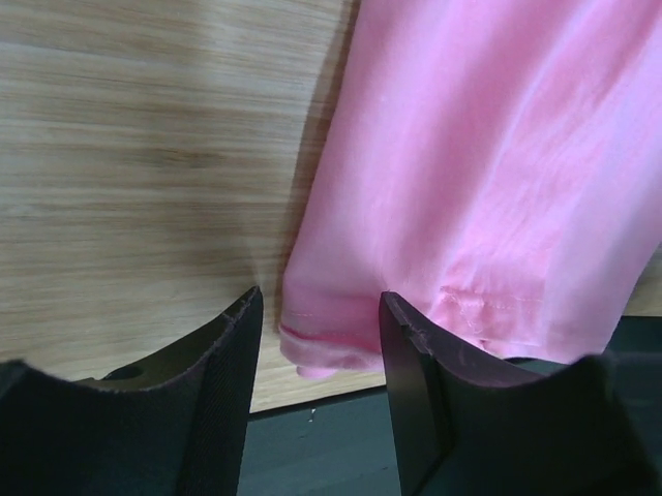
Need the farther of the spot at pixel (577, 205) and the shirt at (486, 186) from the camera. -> The spot at pixel (577, 205)
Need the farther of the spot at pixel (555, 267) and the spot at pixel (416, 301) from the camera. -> The spot at pixel (555, 267)
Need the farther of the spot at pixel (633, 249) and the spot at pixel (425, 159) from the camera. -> The spot at pixel (633, 249)
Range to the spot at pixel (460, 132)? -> Roughly 14.5 cm
